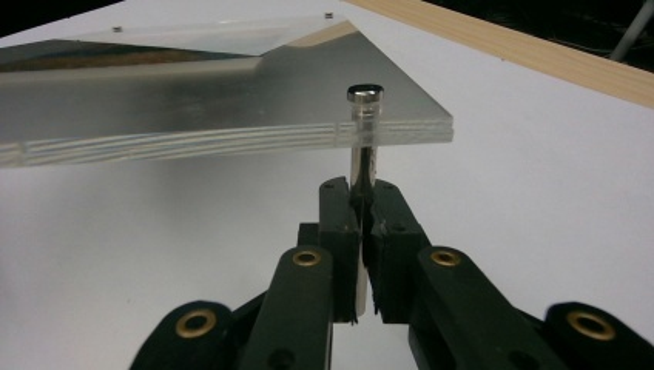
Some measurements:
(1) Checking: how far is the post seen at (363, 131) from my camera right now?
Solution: 7.8 centimetres
